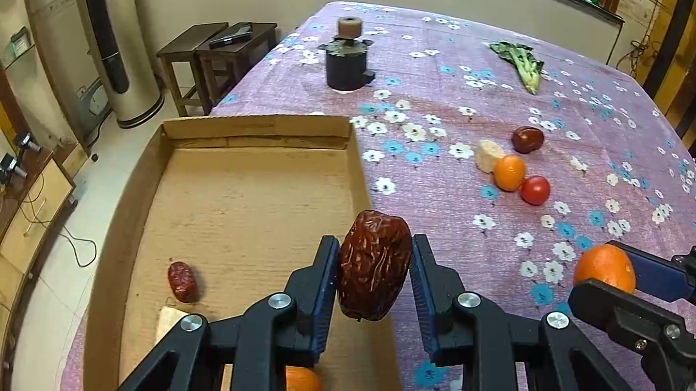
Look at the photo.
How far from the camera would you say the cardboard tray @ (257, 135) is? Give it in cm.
28.6 centimeters
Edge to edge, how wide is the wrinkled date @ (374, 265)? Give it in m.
0.027 meters
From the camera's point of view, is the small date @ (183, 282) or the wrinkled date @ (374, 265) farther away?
the small date
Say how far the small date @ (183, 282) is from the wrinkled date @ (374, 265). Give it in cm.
15.3 centimeters
